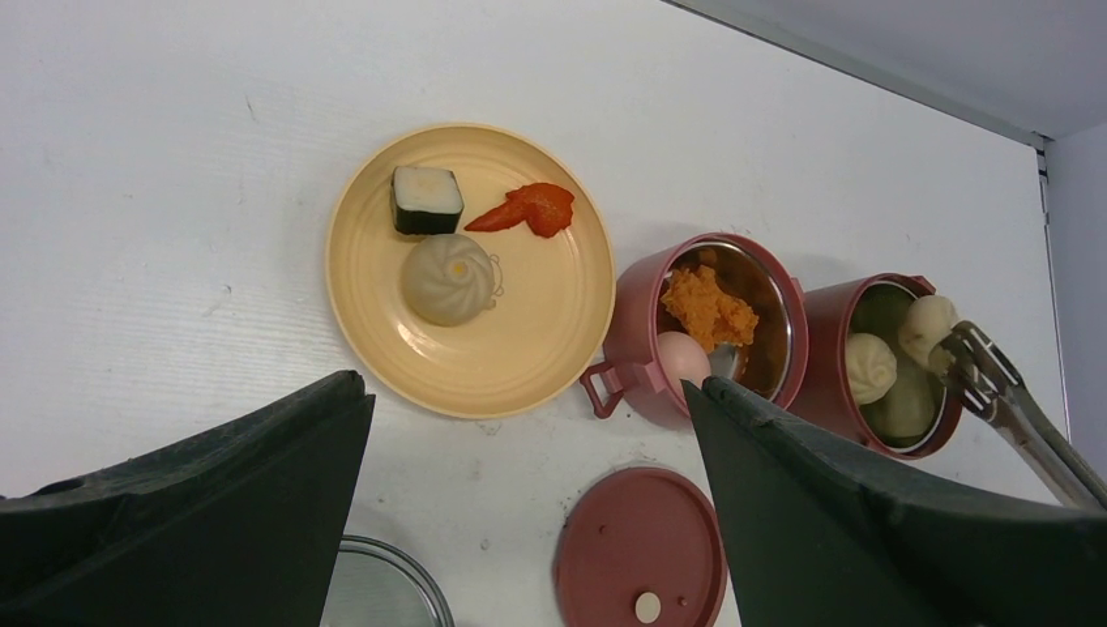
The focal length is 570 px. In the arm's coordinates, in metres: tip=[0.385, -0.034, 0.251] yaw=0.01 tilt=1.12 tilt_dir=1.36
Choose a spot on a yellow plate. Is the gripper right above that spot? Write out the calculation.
Yellow plate: at (482, 369)
Spot straight below the gripper: (388, 408)
Offset right in the picture ≈ 0.060 m
Offset up in the picture ≈ 0.027 m
Picture right, in the arm's axes = (cos(yaw), sin(yaw)) = (cos(0.01), sin(0.01)) = (1.000, 0.010)
Picture up, in the arm's axes = (-sin(yaw), cos(yaw)) = (-0.010, 1.000)
Move = offset right × picture right + offset up × picture up = 0.060 × (1.000, 0.010) + 0.027 × (-0.010, 1.000) = (0.060, 0.028) m
Target = tip + move = (0.385, -0.034) + (0.060, 0.028) = (0.445, -0.006) m
Length of the move = √(0.060² + 0.028²) = 0.066 m
Lined up (within 0.02 m)? 0.066 ≥ 0.02, so no
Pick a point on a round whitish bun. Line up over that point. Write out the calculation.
Round whitish bun: at (870, 359)
Spot straight below the gripper: (388, 408)
Offset right in the picture ≈ 0.363 m
Offset up in the picture ≈ 0.043 m
Picture right, in the arm's axes = (cos(yaw), sin(yaw)) = (cos(0.01), sin(0.01)) = (1.000, 0.010)
Picture up, in the arm's axes = (-sin(yaw), cos(yaw)) = (-0.010, 1.000)
Move = offset right × picture right + offset up × picture up = 0.363 × (1.000, 0.010) + 0.043 × (-0.010, 1.000) = (0.363, 0.047) m
Target = tip + move = (0.385, -0.034) + (0.363, 0.047) = (0.748, 0.013) m
Length of the move = √(0.363² + 0.047²) = 0.366 m
Lined up before the move (within 0.02 m)? 0.366 ≥ 0.02, so no
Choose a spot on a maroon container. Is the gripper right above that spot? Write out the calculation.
Maroon container: at (824, 405)
Spot straight below the gripper: (388, 408)
Offset right in the picture ≈ 0.308 m
Offset up in the picture ≈ 0.006 m
Picture right, in the arm's axes = (cos(yaw), sin(yaw)) = (cos(0.01), sin(0.01)) = (1.000, 0.010)
Picture up, in the arm's axes = (-sin(yaw), cos(yaw)) = (-0.010, 1.000)
Move = offset right × picture right + offset up × picture up = 0.308 × (1.000, 0.010) + 0.006 × (-0.010, 1.000) = (0.308, 0.009) m
Target = tip + move = (0.385, -0.034) + (0.308, 0.009) = (0.693, -0.025) m
Length of the move = √(0.308² + 0.009²) = 0.308 m
Lined up (within 0.02 m)? 0.308 ≥ 0.02, so no
